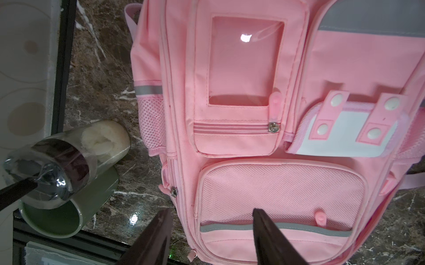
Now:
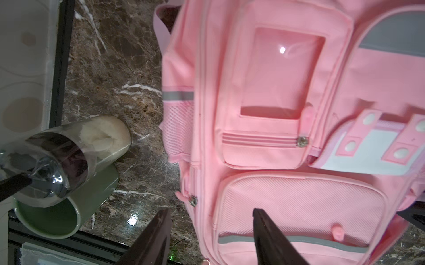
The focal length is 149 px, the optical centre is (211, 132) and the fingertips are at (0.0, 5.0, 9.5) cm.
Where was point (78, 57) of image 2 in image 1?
[79, 65]
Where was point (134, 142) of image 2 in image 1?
[133, 145]
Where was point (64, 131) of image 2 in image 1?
[66, 137]
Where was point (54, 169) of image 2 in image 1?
[58, 174]
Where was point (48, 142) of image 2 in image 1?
[52, 149]
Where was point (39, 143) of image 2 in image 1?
[43, 150]
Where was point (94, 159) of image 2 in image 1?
[95, 163]
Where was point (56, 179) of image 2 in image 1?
[59, 183]
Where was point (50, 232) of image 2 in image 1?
[54, 232]
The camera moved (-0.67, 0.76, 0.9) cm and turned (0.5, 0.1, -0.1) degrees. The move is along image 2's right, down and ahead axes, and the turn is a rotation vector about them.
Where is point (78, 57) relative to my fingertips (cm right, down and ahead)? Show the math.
In image 1: (79, 65)
Lens distortion: small
Without the rotation = (79, 65) rotated by (-0.5, -0.1, 0.1) degrees = (79, 66)
Parallax in y = 66 - 57 = 9 px, too small to triangulate
Depth ≈ 20.9 cm
Right of the camera ≈ -18.7 cm
Down from the camera ≈ -9.9 cm
Offset = (right, down, depth) - fingertips = (-18.7, -9.9, 20.9) - (0.0, 5.0, 9.5) = (-18.7, -14.9, 11.4) cm
Would the fingertips close on that exact spot? no
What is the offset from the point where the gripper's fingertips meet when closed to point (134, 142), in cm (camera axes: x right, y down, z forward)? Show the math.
In image 1: (133, 145)
Lens distortion: small
Without the rotation = (133, 145) rotated by (-0.5, -0.1, 0.1) degrees = (133, 146)
Parallax in y = 146 - 142 = 4 px, too small to triangulate
Depth ≈ 24.1 cm
Right of the camera = (x - centre x) · depth / focal length = (134 - 211) · 24.1 / 149 = -12.5 cm
Down from the camera = (y - centre y) · depth / focal length = (142 - 132) · 24.1 / 149 = 1.6 cm
Offset = (right, down, depth) - fingertips = (-12.5, 1.6, 24.1) - (0.0, 5.0, 9.5) = (-12.5, -3.4, 14.6) cm
Would the fingertips close on that exact spot? no
